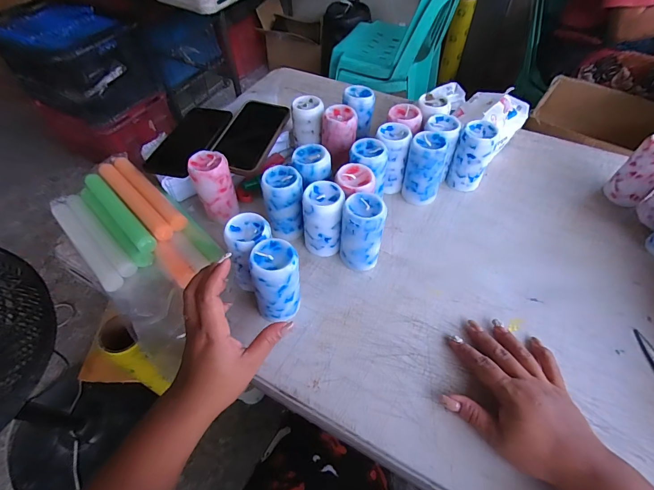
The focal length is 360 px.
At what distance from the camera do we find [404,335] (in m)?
0.406

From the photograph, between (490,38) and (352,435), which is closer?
(352,435)

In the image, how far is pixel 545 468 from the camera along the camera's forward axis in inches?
11.61

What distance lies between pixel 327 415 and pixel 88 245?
0.384m

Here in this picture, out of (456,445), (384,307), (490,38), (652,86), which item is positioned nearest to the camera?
(456,445)

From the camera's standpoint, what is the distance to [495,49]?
68.87 inches

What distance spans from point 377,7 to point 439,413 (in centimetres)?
223.2

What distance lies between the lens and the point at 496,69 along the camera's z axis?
178.6cm

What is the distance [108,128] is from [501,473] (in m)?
1.681

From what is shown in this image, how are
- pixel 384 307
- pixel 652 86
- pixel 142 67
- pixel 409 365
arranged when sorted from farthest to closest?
pixel 142 67, pixel 652 86, pixel 384 307, pixel 409 365

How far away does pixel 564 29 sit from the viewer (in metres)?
1.155

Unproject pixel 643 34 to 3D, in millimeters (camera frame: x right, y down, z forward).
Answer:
(901, -598, 1014)

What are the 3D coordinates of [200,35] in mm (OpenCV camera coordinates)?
(-514, -852, 1450)

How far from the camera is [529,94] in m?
1.347

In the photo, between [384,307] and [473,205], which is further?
[473,205]

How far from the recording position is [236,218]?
0.402 m

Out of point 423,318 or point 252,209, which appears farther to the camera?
point 252,209

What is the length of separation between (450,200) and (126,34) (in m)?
1.427

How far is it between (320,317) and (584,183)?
0.477 metres

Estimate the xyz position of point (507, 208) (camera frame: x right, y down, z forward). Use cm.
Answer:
(27.1, -5.5, 53.4)

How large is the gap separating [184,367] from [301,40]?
1983 mm

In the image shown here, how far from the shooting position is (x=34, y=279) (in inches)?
22.43

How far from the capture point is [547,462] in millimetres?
295
